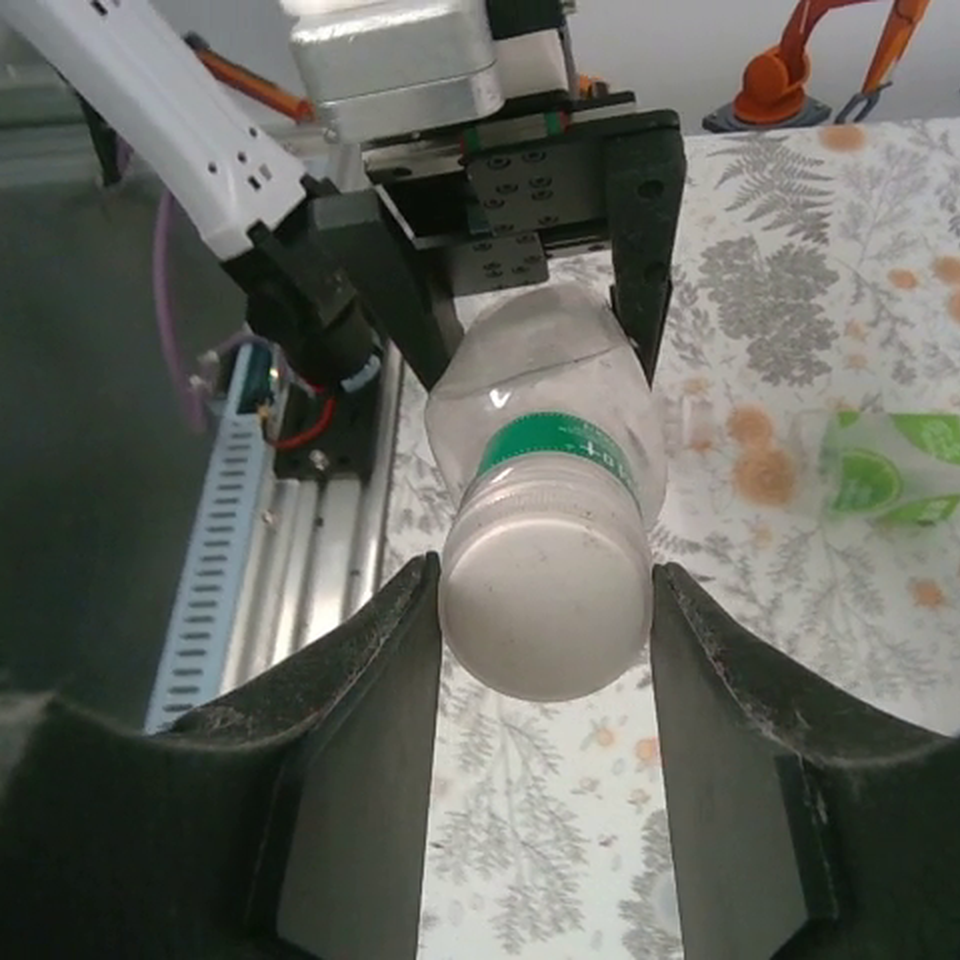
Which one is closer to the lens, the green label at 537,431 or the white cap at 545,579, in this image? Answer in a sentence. The white cap is closer to the camera.
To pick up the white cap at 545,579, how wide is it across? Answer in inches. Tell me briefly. Somewhere near 1.4in.
